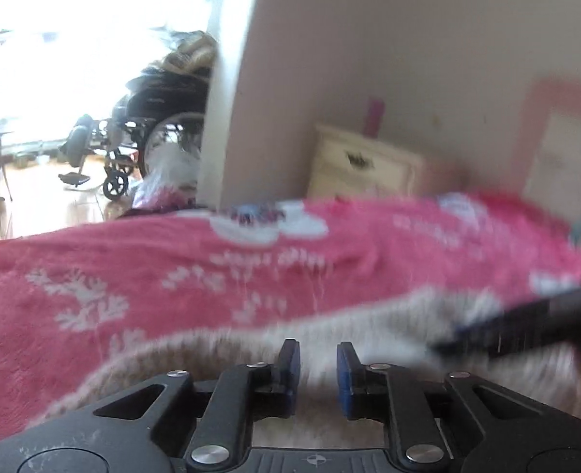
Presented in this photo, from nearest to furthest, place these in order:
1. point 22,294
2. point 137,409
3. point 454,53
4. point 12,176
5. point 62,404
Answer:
1. point 137,409
2. point 62,404
3. point 22,294
4. point 454,53
5. point 12,176

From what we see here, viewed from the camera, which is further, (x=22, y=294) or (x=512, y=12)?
(x=512, y=12)

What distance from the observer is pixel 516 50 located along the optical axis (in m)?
1.171

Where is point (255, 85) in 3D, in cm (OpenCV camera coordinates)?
(-15.6, -64.2, 145.0)

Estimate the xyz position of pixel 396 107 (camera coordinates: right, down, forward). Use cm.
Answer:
(52.5, -66.1, 171.0)

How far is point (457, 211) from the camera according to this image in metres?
0.857

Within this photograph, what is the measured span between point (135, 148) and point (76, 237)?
5.285ft

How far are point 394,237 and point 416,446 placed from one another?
1.888 ft

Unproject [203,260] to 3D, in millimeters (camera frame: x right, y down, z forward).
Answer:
(-102, 26, 416)

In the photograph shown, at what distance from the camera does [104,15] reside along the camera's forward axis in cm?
218.3

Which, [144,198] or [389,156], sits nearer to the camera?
[389,156]

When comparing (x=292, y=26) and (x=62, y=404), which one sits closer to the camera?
(x=62, y=404)

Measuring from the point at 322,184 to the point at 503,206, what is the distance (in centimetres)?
78.3

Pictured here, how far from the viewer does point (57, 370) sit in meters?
0.230

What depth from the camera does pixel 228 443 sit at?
0.063 metres

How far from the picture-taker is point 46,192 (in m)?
1.848

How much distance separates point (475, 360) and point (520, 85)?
56.88 inches

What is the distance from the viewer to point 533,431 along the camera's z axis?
0.179 feet

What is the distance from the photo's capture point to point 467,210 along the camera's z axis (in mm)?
900

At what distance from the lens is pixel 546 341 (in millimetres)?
181

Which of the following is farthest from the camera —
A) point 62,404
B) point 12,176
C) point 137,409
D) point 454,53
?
point 12,176

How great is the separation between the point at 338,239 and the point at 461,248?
0.843 ft

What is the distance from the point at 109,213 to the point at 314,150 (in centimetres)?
107.3
